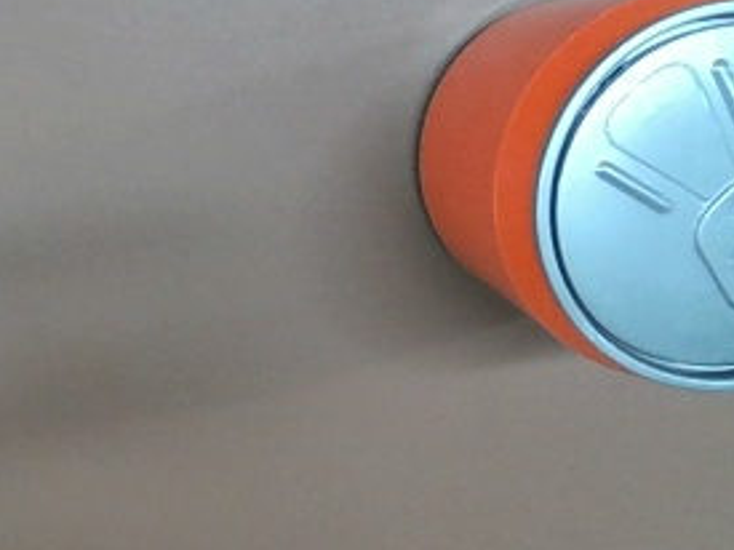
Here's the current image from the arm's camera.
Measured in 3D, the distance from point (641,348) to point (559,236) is 0.06 metres.
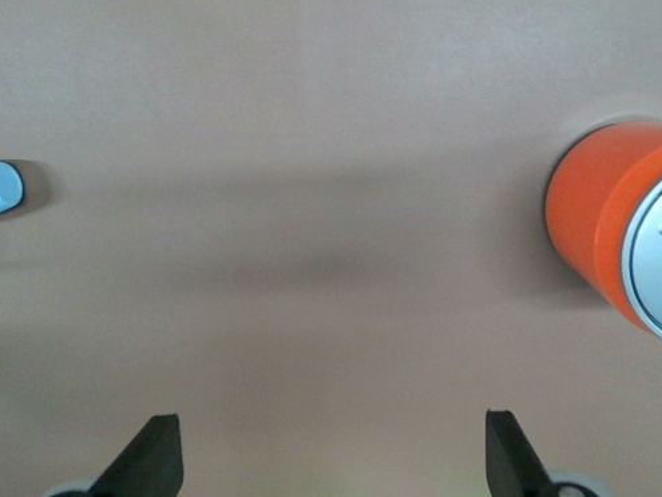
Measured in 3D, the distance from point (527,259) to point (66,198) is 0.56 metres.
